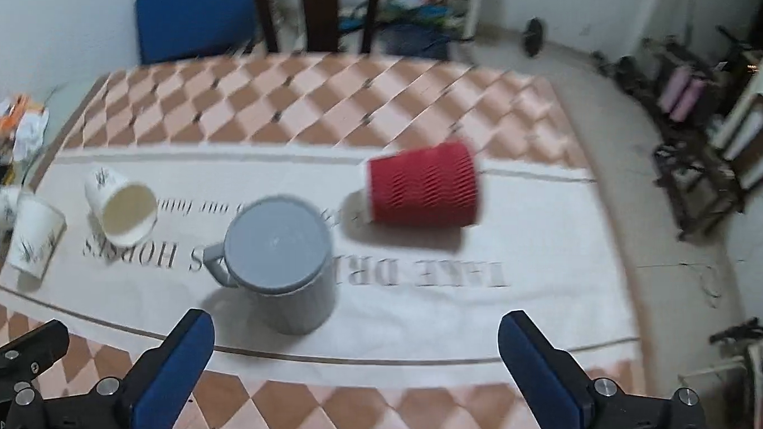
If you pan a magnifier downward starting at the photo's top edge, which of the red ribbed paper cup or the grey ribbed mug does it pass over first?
the red ribbed paper cup
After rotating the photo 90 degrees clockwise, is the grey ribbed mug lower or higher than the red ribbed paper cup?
higher
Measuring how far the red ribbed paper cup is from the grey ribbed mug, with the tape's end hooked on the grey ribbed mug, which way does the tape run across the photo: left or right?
right
